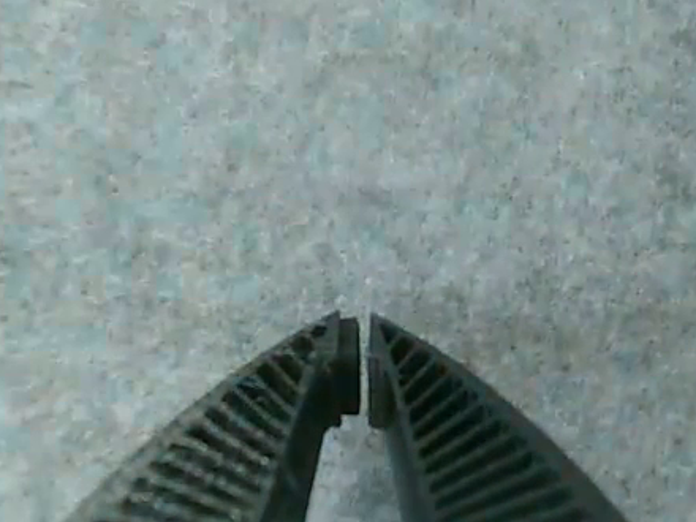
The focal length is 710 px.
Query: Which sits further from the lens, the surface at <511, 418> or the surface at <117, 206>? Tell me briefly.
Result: I'd go with the surface at <117, 206>.
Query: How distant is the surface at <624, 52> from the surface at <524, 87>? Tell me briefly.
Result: Approximately 0.023 m.
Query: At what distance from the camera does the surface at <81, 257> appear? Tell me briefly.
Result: The depth is 0.147 m.
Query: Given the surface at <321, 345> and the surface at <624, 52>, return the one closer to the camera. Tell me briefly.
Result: It looks like the surface at <321, 345> is nearer.
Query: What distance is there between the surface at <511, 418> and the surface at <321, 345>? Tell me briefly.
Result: They're about 0.038 m apart.
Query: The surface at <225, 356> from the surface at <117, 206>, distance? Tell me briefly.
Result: 0.037 m
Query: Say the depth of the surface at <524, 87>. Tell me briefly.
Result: It's about 0.147 m away.
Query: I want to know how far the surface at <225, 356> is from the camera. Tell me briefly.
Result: Estimated at 0.144 m.
